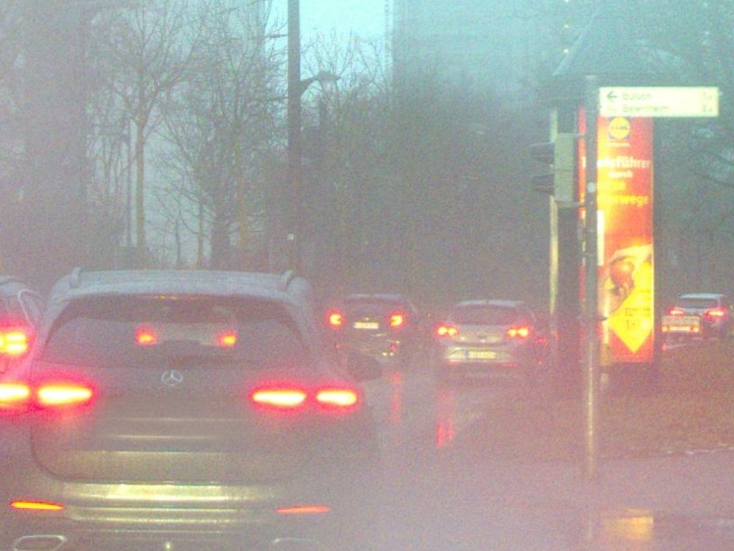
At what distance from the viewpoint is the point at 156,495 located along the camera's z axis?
13041mm

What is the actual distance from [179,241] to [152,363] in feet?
1.74

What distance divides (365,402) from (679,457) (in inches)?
534

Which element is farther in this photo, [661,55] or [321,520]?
[661,55]

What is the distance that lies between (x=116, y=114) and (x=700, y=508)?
14.0m

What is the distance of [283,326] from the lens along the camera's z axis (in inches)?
516

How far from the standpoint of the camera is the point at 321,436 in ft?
42.8

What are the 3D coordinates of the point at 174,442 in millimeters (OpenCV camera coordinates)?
(-816, 705, 13004)

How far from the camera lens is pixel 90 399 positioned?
1301 centimetres

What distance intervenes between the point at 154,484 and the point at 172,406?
0.34 metres

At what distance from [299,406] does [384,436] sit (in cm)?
38

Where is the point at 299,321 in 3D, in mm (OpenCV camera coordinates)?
(-284, 193, 13016)

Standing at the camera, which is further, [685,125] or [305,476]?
[685,125]

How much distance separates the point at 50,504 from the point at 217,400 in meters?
0.84

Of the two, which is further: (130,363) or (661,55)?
(661,55)

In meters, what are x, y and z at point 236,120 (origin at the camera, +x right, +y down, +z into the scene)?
(-0.56, -0.66, 13.11)

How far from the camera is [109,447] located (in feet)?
42.7

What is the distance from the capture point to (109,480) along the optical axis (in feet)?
42.7

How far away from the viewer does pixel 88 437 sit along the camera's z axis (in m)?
13.0

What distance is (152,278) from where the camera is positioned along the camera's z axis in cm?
1299

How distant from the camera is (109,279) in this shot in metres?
13.0
